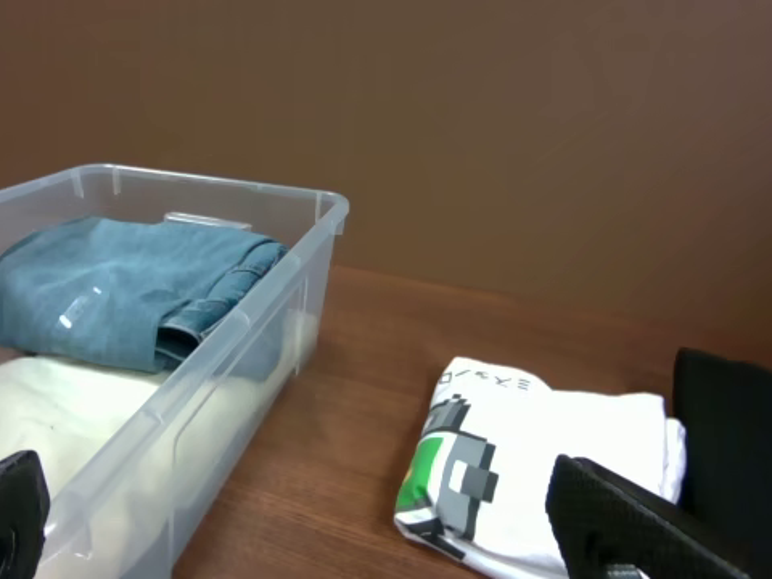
(1) if the hand moves 5 in straight ahead, does it still fall short of the denim @ [110, 291]
(yes/no)
Solution: Yes
(2) Is the denim @ [110, 291] on the left or right of the gripper as seen in the photo?
Solution: left
